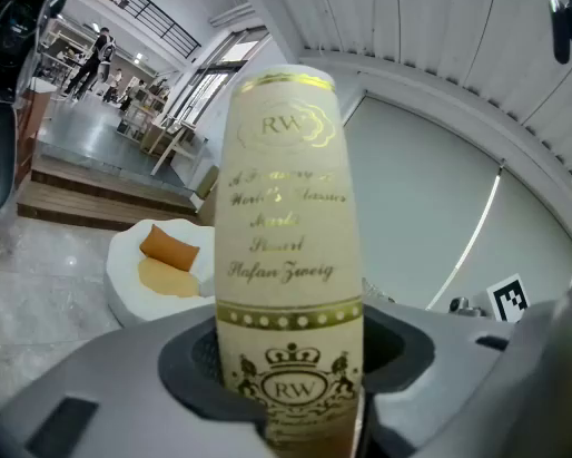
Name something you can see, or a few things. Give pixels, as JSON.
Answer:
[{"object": "book", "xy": [288, 259]}]

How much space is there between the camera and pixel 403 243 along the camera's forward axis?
133.9cm

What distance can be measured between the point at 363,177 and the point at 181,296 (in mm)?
1778

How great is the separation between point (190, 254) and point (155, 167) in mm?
1419

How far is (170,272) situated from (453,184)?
2.41 meters

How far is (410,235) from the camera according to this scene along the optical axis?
51.77 inches

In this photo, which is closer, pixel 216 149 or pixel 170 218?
pixel 170 218

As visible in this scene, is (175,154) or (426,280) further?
(175,154)

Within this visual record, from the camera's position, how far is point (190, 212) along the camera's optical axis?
2021 millimetres

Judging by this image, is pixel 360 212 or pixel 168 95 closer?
pixel 360 212

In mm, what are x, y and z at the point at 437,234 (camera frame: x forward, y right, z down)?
(1191, 1368, 71)

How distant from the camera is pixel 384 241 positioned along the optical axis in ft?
4.67

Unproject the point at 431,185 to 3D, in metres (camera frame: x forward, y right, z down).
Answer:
(1.235, 1.367, -0.396)

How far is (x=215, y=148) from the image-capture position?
230.7cm

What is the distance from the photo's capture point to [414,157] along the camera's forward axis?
131.3 centimetres

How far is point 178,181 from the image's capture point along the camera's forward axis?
2204 mm

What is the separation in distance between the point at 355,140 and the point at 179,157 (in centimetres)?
268.9

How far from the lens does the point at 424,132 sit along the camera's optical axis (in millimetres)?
1257
